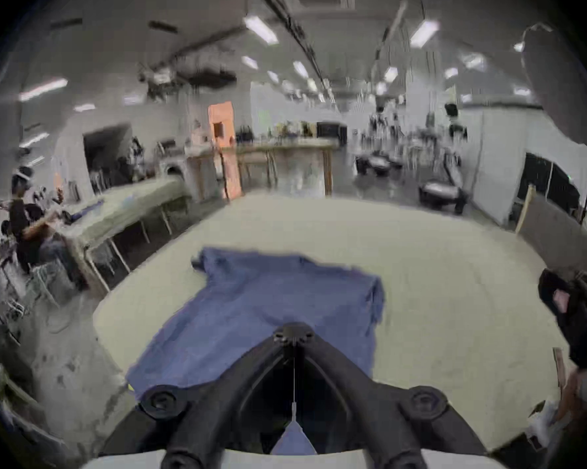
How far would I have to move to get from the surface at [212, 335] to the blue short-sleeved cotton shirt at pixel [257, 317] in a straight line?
0.106 m
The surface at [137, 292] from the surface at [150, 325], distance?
0.162 m
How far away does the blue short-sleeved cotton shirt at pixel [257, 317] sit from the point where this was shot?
0.377 m
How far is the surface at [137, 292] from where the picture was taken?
0.428 m
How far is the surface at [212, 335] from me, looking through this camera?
0.332 m
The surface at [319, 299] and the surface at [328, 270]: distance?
0.098 m
